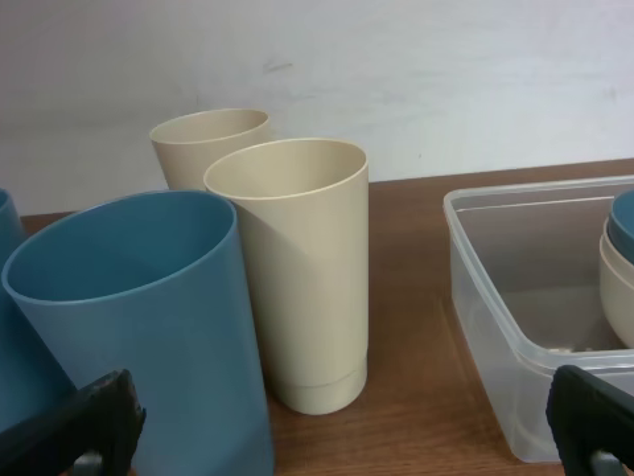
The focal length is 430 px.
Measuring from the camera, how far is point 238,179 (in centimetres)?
27.6

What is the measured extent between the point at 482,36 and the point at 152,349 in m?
0.562

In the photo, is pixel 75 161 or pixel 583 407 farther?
pixel 75 161

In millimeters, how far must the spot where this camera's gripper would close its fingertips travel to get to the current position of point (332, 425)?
211

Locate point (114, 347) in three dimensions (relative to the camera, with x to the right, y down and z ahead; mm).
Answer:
(-78, 42, 172)

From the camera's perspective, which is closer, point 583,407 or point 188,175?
point 583,407

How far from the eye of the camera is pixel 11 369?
0.812 ft

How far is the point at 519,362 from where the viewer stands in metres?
0.204

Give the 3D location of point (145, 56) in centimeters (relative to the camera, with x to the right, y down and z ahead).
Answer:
(-21.8, -23.3, 56.6)

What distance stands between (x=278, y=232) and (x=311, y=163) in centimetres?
8.4

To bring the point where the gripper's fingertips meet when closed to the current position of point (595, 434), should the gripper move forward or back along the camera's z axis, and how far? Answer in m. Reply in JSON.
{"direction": "back", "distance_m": 0.020}

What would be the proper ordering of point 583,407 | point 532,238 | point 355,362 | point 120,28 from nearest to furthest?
point 583,407 → point 355,362 → point 532,238 → point 120,28

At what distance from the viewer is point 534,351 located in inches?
7.85

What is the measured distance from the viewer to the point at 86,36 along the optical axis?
1.825ft

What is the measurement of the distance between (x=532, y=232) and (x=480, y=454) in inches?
7.38

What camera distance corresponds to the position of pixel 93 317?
165 millimetres

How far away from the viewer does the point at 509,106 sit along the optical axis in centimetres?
59.0

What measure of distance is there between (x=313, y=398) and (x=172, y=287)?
0.157 m

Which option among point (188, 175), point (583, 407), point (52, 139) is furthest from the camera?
point (52, 139)

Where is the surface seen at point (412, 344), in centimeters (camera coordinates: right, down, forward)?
(7.7, 8.5, 33.8)

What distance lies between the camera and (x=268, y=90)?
1.921ft

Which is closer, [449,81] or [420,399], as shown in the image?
[420,399]

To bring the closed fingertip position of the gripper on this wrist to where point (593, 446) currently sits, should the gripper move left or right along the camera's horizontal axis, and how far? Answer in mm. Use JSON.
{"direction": "right", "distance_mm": 46}

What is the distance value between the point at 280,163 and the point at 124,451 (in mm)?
219

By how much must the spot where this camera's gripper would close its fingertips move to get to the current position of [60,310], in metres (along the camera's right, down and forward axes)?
(-0.100, -0.008, 0.069)

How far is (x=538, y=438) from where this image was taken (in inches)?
9.03

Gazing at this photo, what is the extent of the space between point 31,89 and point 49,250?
480mm
